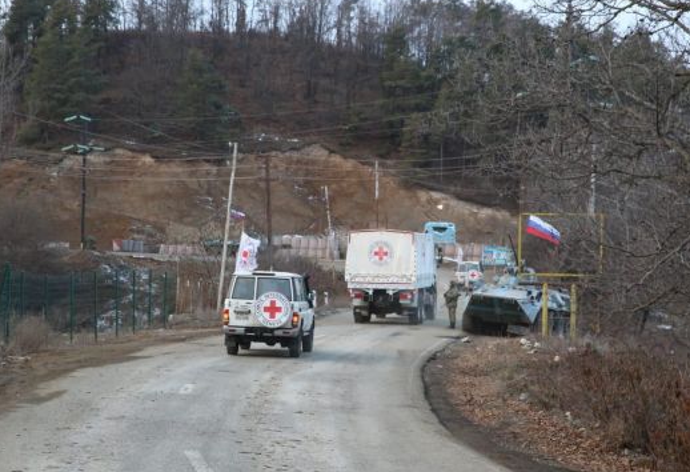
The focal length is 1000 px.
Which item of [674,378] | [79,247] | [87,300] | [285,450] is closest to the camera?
[285,450]

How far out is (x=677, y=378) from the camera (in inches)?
532

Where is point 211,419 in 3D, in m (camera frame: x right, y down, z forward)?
(-1.81, 2.47, 13.45)

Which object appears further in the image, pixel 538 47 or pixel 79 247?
pixel 79 247

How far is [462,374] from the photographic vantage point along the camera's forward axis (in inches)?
870

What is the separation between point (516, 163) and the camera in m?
12.4

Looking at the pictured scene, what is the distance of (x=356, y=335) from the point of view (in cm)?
3265

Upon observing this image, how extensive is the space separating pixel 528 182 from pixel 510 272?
2323cm

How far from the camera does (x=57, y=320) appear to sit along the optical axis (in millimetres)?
29824

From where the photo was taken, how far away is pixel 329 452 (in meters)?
11.4

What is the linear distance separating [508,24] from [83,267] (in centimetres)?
5058

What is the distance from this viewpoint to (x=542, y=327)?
28275 mm

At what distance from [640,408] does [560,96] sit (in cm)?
397

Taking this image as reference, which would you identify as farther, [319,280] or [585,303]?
[319,280]

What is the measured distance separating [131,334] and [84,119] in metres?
27.6

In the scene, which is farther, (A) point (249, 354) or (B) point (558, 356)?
(A) point (249, 354)

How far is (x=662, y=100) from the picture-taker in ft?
36.0

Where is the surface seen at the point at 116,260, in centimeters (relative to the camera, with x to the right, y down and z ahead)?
(-1569, 169, 6854)

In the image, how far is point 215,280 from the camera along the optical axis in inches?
2029

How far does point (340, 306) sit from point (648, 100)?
44.5 meters

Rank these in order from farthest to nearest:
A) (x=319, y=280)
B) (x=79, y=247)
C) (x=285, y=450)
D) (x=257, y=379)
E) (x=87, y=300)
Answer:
(x=79, y=247) → (x=319, y=280) → (x=87, y=300) → (x=257, y=379) → (x=285, y=450)

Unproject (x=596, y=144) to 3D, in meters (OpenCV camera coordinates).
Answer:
(2.91, -1.06, 11.53)

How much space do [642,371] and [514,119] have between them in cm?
416
